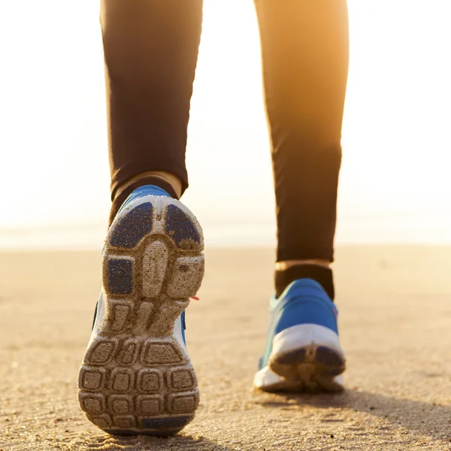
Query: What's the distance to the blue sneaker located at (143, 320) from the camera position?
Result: 88 cm
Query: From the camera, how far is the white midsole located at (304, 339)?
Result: 108 cm
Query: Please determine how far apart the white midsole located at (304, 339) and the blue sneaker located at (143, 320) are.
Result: 26 cm
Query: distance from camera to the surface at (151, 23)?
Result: 99 cm
